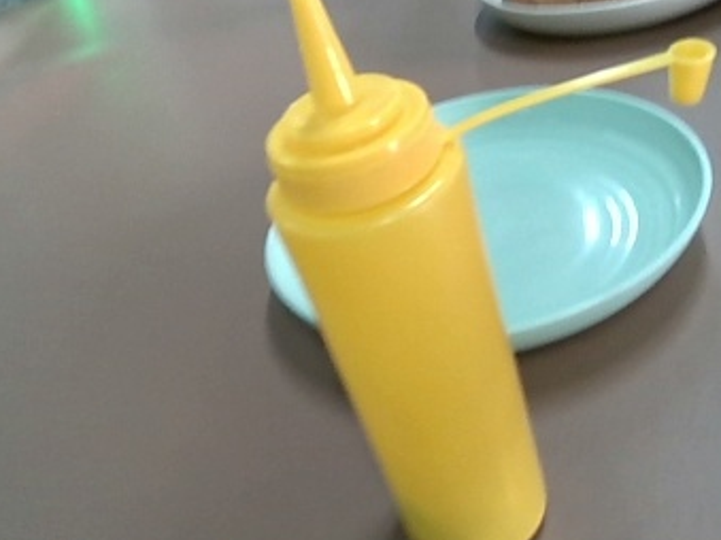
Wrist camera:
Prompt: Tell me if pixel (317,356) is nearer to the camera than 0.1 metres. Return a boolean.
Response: false

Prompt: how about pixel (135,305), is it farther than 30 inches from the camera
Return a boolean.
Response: false

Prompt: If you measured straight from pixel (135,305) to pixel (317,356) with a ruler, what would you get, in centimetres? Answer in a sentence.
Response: As the crow flies, pixel (135,305) to pixel (317,356) is 12.5 centimetres.

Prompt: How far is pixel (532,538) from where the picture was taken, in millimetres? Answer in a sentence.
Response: The z-distance from the camera to pixel (532,538) is 258 millimetres.

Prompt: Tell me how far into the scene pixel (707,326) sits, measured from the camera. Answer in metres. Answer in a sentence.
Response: Measured from the camera, pixel (707,326) is 0.311 metres away.

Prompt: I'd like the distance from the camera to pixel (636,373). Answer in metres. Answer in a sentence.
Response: Measured from the camera, pixel (636,373) is 0.302 metres away.

